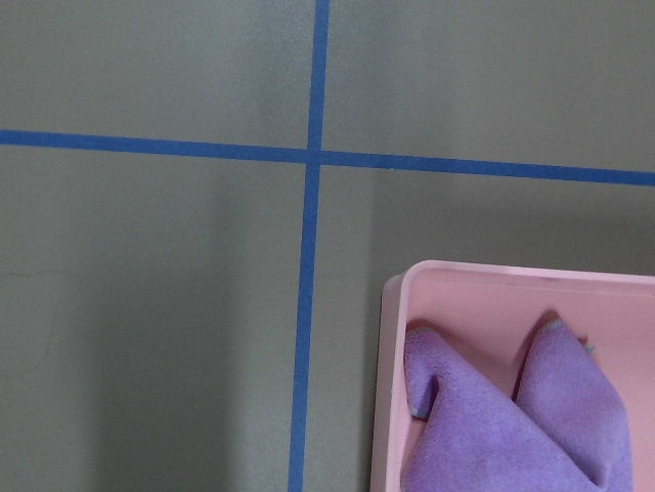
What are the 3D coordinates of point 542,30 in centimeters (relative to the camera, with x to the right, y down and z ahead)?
(15.8, -15.8, 34.8)

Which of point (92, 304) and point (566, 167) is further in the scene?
point (566, 167)

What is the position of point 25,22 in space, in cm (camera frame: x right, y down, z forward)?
(-21.0, -15.4, 32.5)

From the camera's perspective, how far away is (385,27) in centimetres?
34.1

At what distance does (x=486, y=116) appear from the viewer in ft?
1.125

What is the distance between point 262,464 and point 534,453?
0.174 meters

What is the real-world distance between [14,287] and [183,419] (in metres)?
0.144

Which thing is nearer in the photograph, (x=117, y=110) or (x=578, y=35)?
(x=117, y=110)

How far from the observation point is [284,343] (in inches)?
12.87

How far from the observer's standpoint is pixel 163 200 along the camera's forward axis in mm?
326

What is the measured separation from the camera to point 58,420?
12.45 inches

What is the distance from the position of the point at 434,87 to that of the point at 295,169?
11.7cm

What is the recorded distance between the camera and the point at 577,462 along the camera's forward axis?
0.851 ft

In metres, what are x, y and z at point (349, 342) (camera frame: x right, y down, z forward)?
(0.014, 0.068, 0.330)

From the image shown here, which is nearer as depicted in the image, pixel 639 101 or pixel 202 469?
pixel 202 469

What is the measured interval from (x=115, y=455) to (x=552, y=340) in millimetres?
304

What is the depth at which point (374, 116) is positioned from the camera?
1.107 ft

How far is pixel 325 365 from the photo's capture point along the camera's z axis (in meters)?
0.328

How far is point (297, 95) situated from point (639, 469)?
14.25 inches

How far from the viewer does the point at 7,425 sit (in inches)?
12.37
